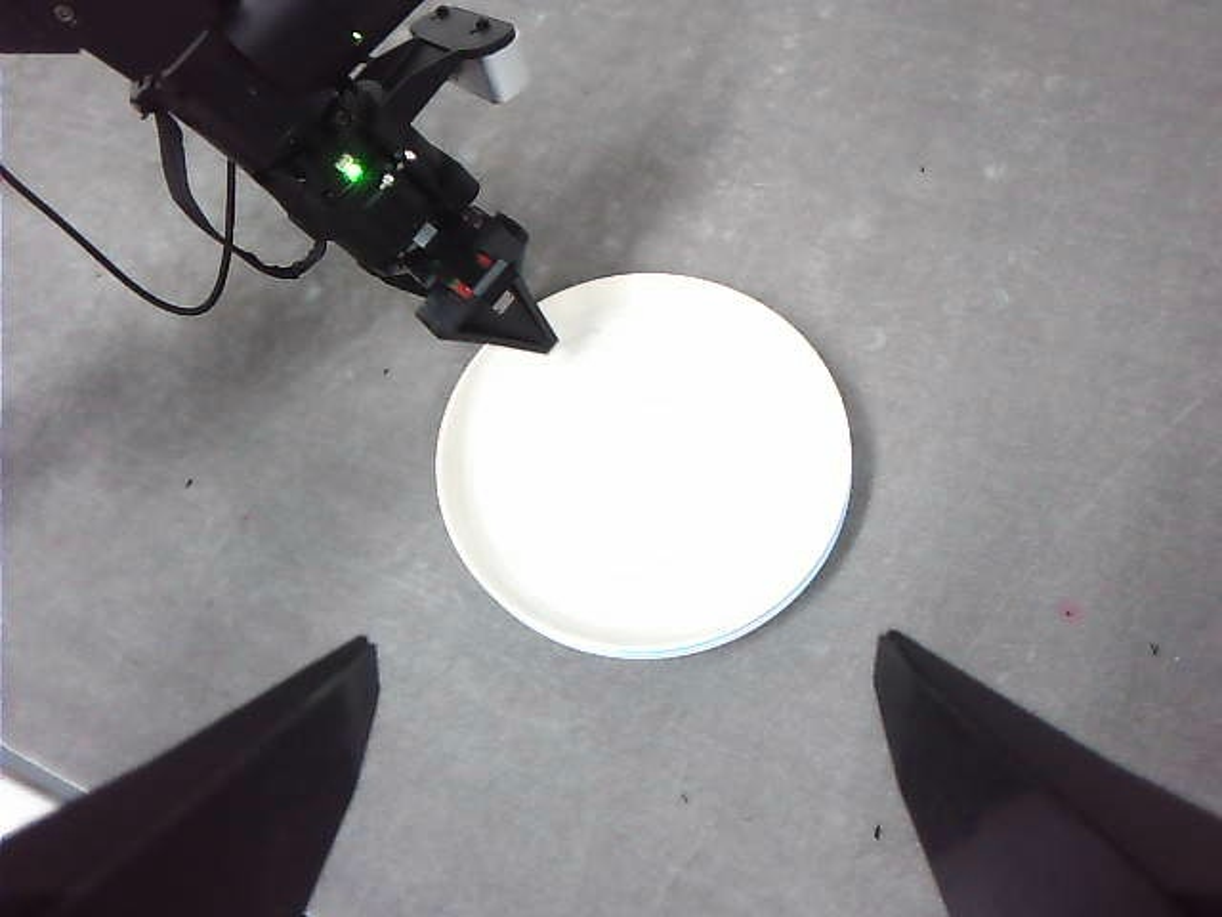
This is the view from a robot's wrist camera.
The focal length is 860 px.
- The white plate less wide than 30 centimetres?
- Yes
